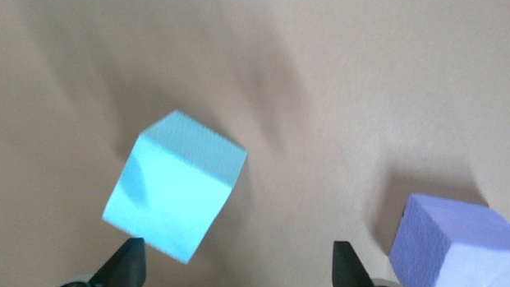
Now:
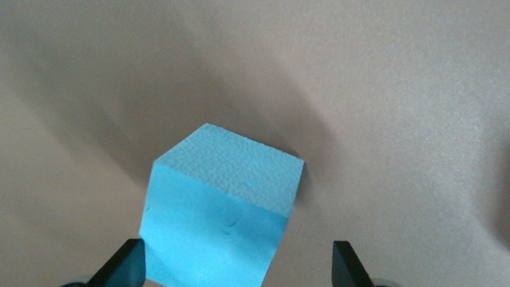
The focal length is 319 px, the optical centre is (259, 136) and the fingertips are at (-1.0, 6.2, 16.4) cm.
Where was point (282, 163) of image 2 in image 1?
[231, 151]
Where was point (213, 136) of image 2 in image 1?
[181, 122]
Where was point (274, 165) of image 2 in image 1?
[225, 152]
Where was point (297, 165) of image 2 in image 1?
[242, 155]
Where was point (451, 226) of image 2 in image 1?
[345, 222]
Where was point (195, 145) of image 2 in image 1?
[169, 127]
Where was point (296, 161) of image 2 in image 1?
[241, 151]
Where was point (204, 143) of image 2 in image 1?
[175, 126]
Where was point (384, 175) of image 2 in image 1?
[306, 175]
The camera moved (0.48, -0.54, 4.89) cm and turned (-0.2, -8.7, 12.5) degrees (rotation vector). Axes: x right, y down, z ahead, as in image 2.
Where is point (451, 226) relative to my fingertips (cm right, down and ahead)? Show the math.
In image 1: (345, 222)
Lens distortion: small
With the camera's turn undone = (345, 222) rotated by (0.2, 8.7, -12.5) degrees = (417, 199)
Shift in x = 417 - 451 = -34 px
Pixels from centre = 417 - 259 = 158 px
Depth = (focal length · move right - pixels from centre · move ahead) / shift = (319 · 0.48 - 158 · 4.89) / (-34) = (153.12 - 772.62) / (-34) = -619.5 / (-34) = 18.2 cm
Right of the camera ≈ 11.1 cm
Down from the camera ≈ 5.2 cm
From the fingertips = (right, down, depth) - fingertips = (11.1, 5.2, 18.2) - (-1.0, 6.2, 16.4) = (12.1, -1.0, 1.8) cm
If I closed now, would that point be between the fingertips? no
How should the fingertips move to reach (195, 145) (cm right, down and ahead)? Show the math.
In image 1: (169, 127)
Lens distortion: small
With the camera's turn undone = (169, 127) rotated by (0.2, 8.7, -12.5) degrees = (219, 140)
Shift in x = 219 - 195 = 24 px
Pixels from centre = 219 - 259 = -40 px
Depth = (focal length · move right - pixels from centre · move ahead) / shift = (319 · 0.48 - (-40) · 4.89) / 24 = (153.12 - (-195.6)) / 24 = 348.72 / 24 = 14.5 cm
Right of the camera = (x - centre x) · depth / focal length = (195 - 259) · 14.5 / 319 = -2.9 cm
Down from the camera = (y - centre y) · depth / focal length = (145 - 136) · 14.5 / 319 = 0.4 cm
From the fingertips = (right, down, depth) - fingertips = (-2.9, 0.4, 14.5) - (-1.0, 6.2, 16.4) = (-1.9, -5.8, -1.9) cm
If I closed now, would that point be between the fingertips? no
